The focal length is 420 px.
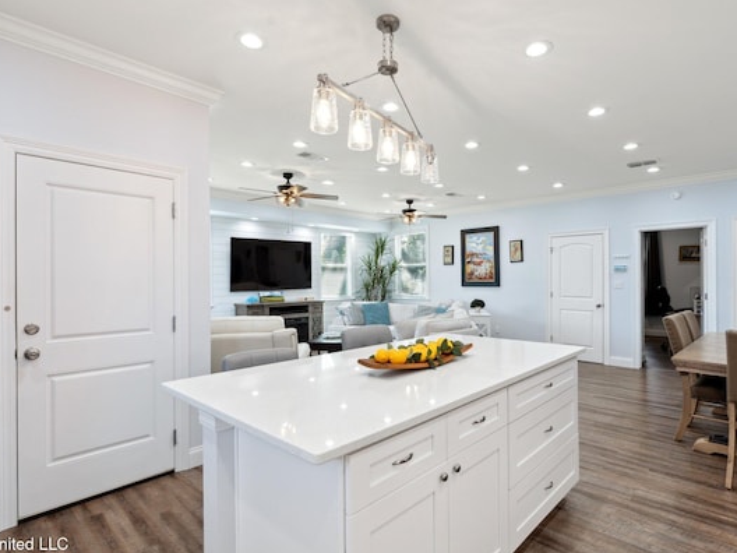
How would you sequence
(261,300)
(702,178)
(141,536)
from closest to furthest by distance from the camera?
1. (141,536)
2. (702,178)
3. (261,300)

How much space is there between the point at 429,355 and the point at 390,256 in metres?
7.21

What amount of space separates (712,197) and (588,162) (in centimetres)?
196

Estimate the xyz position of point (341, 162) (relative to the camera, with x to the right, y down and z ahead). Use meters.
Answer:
(-0.31, -1.34, 4.95)

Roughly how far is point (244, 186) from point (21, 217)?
404 cm

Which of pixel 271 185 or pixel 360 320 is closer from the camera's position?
pixel 271 185

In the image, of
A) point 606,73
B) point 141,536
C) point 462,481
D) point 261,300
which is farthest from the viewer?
point 261,300

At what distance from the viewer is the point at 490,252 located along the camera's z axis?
7557 millimetres

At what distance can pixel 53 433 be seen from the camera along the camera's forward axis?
8.16 feet

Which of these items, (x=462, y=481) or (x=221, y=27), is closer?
(x=462, y=481)

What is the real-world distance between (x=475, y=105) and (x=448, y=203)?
435cm

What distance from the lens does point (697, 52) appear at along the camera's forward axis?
2373 mm

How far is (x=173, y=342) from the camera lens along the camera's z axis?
115 inches

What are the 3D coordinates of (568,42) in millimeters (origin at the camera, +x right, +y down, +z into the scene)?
(1148, -1337, 2320)

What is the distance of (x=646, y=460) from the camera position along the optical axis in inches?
115

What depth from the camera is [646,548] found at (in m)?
1.99

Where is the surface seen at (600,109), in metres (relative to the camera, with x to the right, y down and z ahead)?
(1.86, -1.33, 3.23)

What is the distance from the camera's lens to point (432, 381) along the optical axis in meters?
1.81

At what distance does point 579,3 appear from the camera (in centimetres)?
198

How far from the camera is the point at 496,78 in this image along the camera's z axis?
2759 millimetres

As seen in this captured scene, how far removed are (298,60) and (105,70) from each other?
1.17m

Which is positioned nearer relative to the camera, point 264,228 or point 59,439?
point 59,439

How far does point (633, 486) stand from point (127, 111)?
4.00 m
